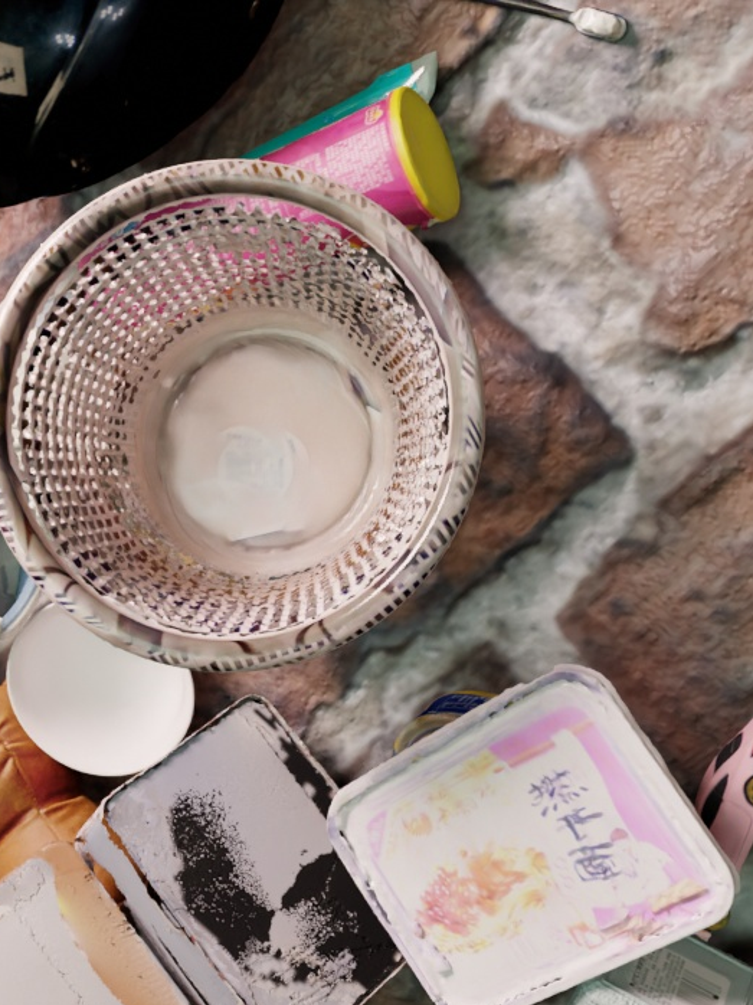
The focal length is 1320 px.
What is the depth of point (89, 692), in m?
0.795
